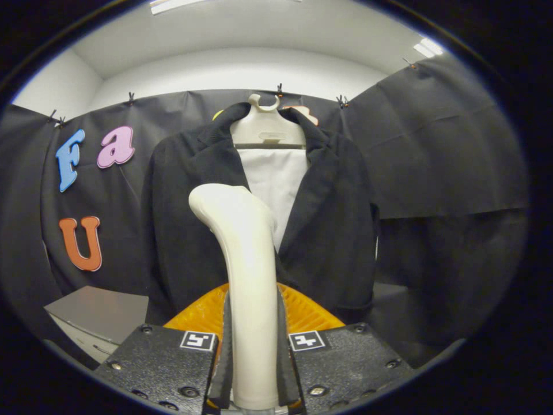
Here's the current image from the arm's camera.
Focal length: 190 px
the surface at column 116, row 131 camera depth = 0.527 m
farther object (the surface at column 140, row 157 | the surface at column 287, row 255) = The surface at column 140, row 157
the surface at column 231, row 172/the surface at column 396, row 139 closer to camera = The surface at column 231, row 172
depth at the surface at column 120, row 127 = 0.534 m
